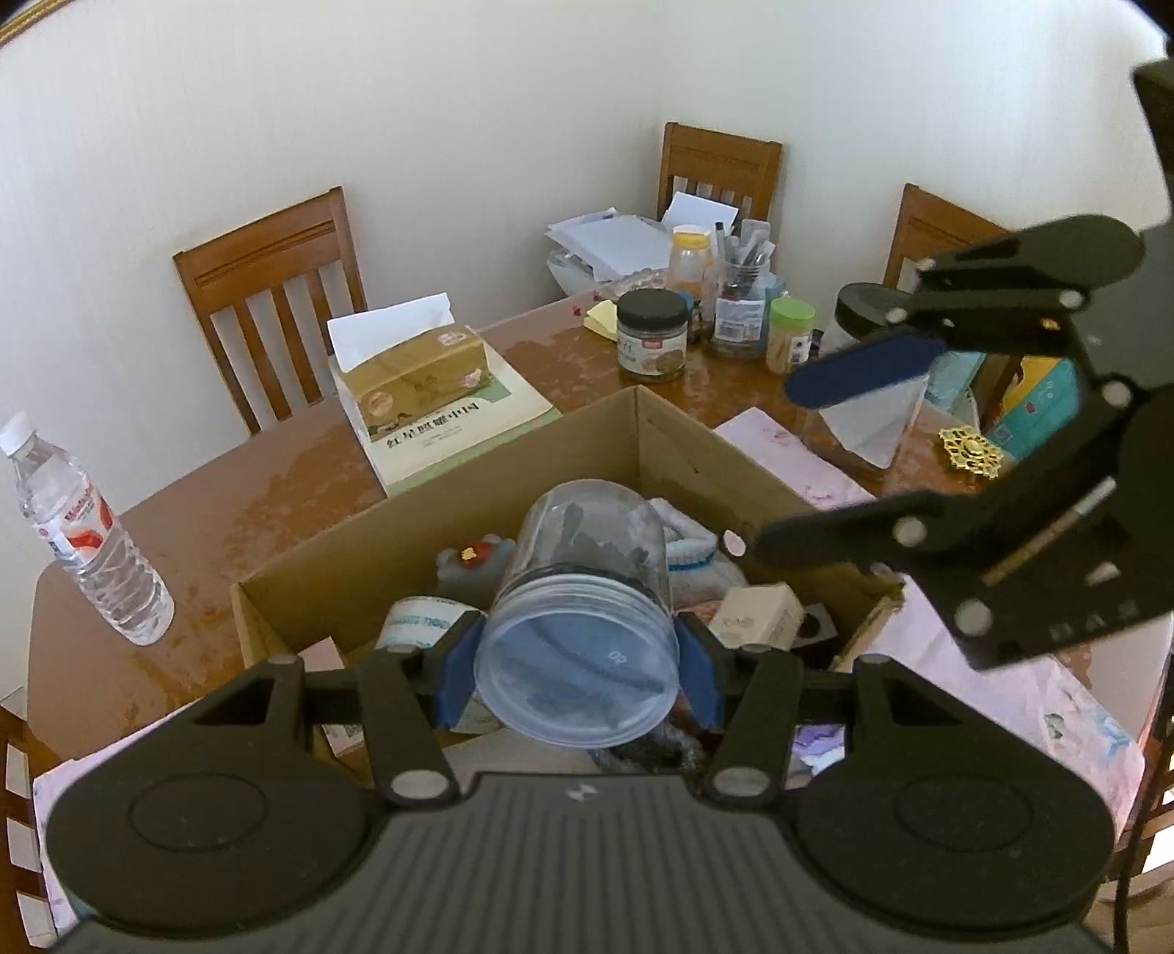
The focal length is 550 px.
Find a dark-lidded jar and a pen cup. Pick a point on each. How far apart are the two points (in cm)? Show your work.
Dark-lidded jar: at (652, 335), depth ~ 50.6 cm
Pen cup: at (742, 301), depth ~ 51.9 cm
Offset across the image ~ 10.6 cm
Depth offset = 51.9 - 50.6 = 1.3 cm
Straight-line distance = sqrt(offset across the image**2 + depth offset**2) = sqrt(10.6**2 + 1.3**2) = 10.7 cm
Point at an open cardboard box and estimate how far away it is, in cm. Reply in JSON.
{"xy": [439, 529], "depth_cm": 32.9}
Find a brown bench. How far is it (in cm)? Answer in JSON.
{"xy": [257, 483], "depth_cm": 47.9}
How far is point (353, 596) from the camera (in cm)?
31.5
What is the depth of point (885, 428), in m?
0.404
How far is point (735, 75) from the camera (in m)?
1.001
